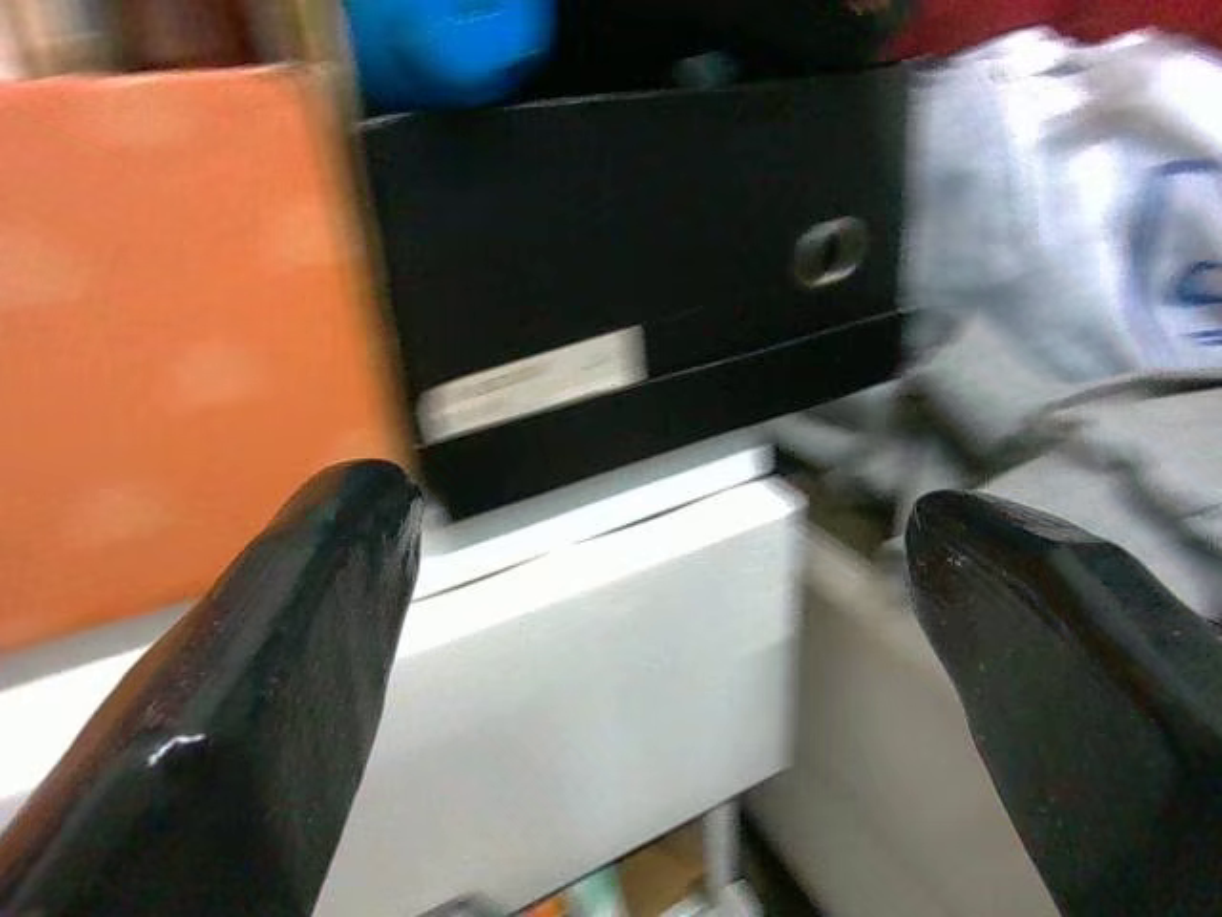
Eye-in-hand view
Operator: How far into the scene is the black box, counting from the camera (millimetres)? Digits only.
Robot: 256
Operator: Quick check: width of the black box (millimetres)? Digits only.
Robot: 119
